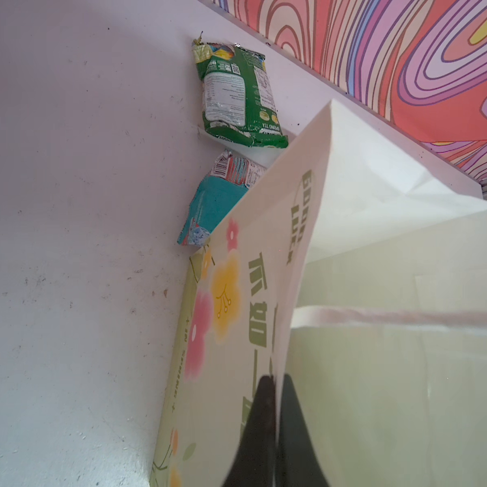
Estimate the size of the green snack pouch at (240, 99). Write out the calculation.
Real size ≈ 13.5 cm
Edges: (232, 45), (248, 146)
Apparent size = √((248 - 232)² + (146 - 45)²) = 102 px
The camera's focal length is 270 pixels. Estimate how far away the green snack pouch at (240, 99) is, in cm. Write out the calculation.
Distance = focal length × real size / apparent size = 270 × 13.5 / 102 = 35.7 cm
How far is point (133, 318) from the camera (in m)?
0.276
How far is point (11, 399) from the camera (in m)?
0.221
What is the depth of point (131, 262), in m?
0.287
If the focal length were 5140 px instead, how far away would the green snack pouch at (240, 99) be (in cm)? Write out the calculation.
Distance = focal length × real size / apparent size = 5140 × 13.5 / 102 = 680.3 cm
